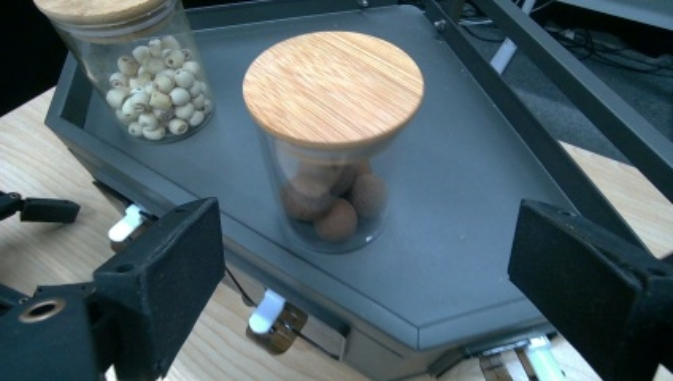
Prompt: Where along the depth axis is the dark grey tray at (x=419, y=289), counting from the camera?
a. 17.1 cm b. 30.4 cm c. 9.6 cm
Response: a. 17.1 cm

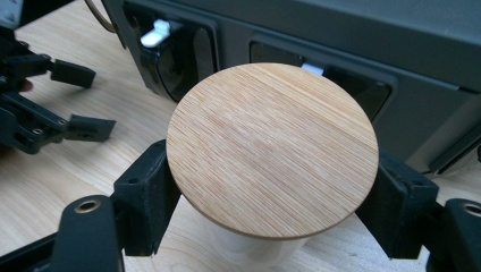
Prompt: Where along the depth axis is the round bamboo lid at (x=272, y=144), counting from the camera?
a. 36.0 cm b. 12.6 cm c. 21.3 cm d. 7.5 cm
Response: d. 7.5 cm

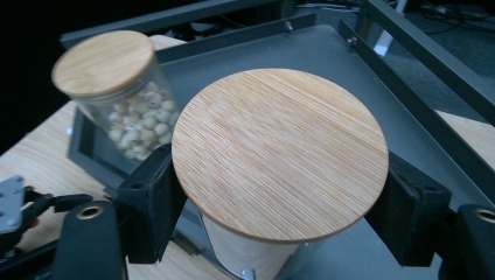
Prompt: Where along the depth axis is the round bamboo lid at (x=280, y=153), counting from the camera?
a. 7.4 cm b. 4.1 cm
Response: a. 7.4 cm

